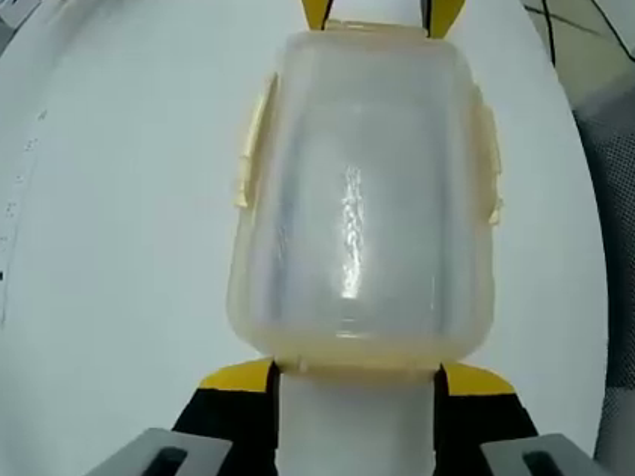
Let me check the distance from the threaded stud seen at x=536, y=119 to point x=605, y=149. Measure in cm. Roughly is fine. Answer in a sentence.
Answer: This photo doesn't show any threaded stud.
Calculate the distance from point x=150, y=27 to the container seen at x=364, y=196. Measure in cm. Roughly is fine. Tell me briefly.
Answer: ~35 centimetres
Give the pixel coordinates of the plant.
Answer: I can't spot any plant.
Give the pixel coordinates of the white table.
Answer: x=107, y=220
depth from camera for point x=237, y=35
Measure in cm. Roughly is fine. Tell me briefly.
Answer: Looks like 26 centimetres.
